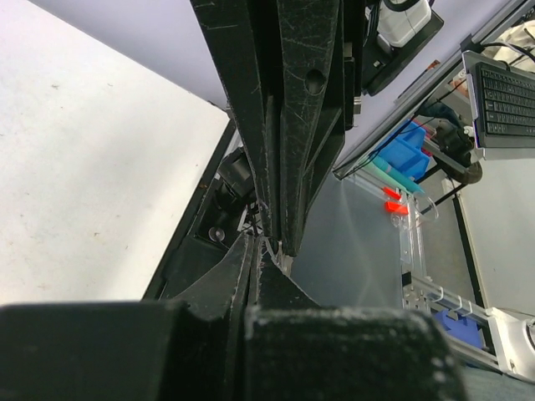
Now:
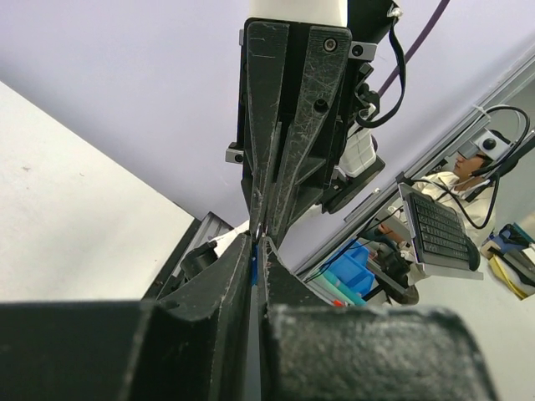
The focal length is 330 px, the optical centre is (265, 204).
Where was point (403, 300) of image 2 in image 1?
[463, 178]
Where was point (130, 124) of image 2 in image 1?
[147, 18]
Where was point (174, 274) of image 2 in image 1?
[216, 177]
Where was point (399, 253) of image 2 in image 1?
[463, 129]
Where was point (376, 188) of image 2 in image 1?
[434, 59]
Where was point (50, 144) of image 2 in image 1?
[72, 54]
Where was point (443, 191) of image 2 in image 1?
[521, 54]
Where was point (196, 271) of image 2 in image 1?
[233, 179]
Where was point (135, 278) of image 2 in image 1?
[179, 185]
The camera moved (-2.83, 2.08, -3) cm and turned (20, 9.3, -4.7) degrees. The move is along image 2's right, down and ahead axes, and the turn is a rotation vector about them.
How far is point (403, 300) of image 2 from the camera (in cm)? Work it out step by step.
Match in image 1: (463, 178)
Lens distortion: small
With the camera's turn undone = (463, 178) rotated by (-20, -9.3, 4.7) degrees = (399, 307)
Shift in y = 307 - 300 = 7 px, too small to triangulate
Depth ≈ 158.2 cm
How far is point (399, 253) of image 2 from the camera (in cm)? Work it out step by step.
Match in image 1: (463, 129)
Lens distortion: small
With the camera's turn undone = (463, 129) rotated by (-20, -9.3, 4.7) degrees = (395, 260)
Shift in y = 260 - 253 = 7 px, too small to triangulate
Depth ≈ 143.6 cm
